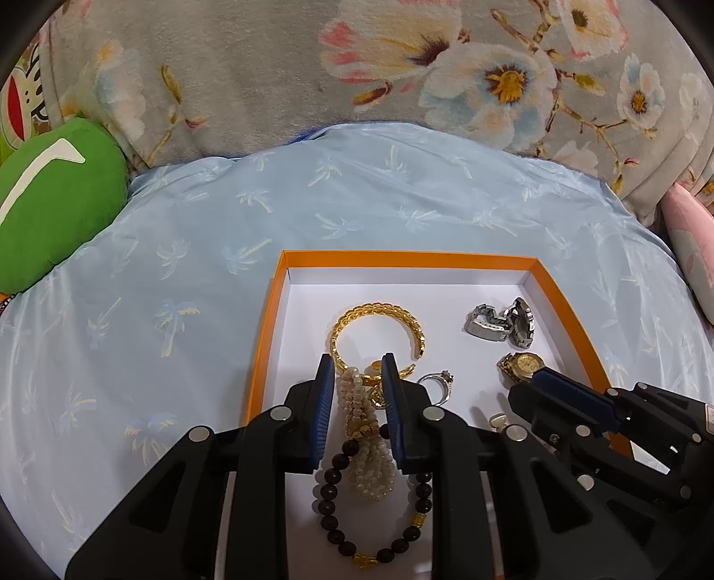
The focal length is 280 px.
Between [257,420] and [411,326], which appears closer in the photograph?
[257,420]

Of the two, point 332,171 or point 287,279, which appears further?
point 332,171

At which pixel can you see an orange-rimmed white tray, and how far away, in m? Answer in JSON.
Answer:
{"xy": [268, 321], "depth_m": 0.147}

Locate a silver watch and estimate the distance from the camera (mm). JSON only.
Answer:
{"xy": [500, 321], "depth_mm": 175}

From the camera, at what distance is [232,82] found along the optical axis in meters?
0.26

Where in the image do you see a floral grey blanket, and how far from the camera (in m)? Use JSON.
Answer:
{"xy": [401, 67], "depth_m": 0.268}

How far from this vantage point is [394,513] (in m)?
0.10

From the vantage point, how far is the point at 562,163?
1.192 ft

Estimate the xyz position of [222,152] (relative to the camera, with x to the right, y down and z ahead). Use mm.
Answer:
(-205, -210, 345)

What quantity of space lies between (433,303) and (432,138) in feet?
0.84

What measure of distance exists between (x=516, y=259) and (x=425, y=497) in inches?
7.17

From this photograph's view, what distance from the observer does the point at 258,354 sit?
12.7 centimetres

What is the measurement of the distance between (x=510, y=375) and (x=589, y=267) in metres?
0.21

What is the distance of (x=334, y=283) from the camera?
0.20m

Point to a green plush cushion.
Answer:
(48, 200)

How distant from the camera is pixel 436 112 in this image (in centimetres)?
32.4

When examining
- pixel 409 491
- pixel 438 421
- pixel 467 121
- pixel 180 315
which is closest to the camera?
pixel 438 421

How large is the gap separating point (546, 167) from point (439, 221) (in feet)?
0.94

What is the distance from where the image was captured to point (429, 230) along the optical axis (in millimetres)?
261

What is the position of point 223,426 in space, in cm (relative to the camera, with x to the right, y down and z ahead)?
(-7.3, 7.5, 12.4)

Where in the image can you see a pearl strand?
[371,469]

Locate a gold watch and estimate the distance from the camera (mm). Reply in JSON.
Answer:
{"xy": [520, 363], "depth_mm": 145}

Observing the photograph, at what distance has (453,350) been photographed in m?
0.17
